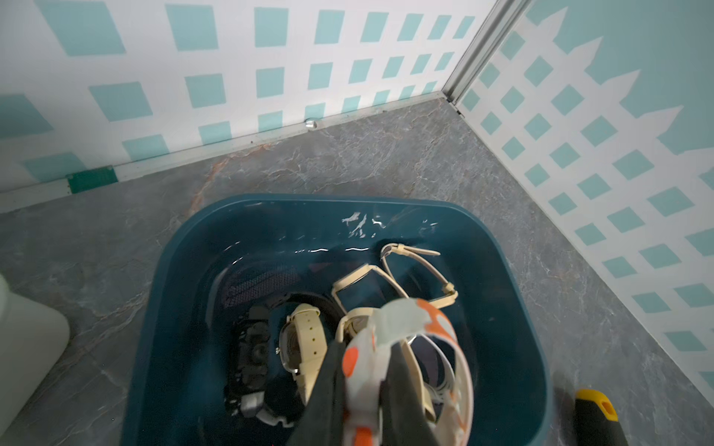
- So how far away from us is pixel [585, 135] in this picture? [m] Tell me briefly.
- The estimated depth of pixel [585, 135] from the camera is 0.380m.
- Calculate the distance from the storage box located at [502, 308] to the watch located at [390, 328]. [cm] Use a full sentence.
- The estimated distance from the watch located at [390, 328] to the storage box located at [502, 308] is 19.3cm.
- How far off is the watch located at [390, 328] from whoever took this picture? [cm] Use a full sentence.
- The watch located at [390, 328] has a depth from the camera of 7.9cm.
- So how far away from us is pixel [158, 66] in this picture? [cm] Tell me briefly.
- From the lens, pixel [158, 66] is about 19.0cm away.
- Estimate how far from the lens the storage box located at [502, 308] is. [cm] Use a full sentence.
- The z-distance from the camera to the storage box located at [502, 308] is 22.5cm.
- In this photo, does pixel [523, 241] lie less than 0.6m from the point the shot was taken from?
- Yes
